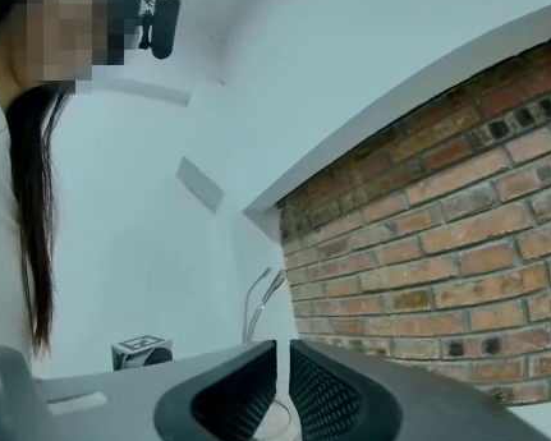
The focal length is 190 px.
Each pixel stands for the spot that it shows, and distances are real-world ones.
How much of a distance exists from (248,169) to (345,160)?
1.098 feet

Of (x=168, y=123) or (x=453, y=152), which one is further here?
(x=168, y=123)

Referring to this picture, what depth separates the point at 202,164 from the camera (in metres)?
0.792

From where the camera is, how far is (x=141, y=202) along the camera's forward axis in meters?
0.631

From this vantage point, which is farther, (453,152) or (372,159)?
(372,159)

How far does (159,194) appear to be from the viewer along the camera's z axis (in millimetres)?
671

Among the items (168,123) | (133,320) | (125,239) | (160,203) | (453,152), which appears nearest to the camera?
(453,152)

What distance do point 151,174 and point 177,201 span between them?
155mm

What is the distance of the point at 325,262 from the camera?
0.581m

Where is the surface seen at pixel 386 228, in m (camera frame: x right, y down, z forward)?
(0.277, 0.014, 0.439)

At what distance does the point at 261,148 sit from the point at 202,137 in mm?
379

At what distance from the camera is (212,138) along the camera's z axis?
861 mm

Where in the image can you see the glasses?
[266, 293]

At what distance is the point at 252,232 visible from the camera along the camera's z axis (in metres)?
0.742

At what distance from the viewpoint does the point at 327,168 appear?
0.618 m

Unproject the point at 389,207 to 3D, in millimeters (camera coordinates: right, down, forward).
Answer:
(284, -38, 441)

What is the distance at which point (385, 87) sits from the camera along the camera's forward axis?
32.1cm

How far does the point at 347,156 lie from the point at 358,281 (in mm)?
373
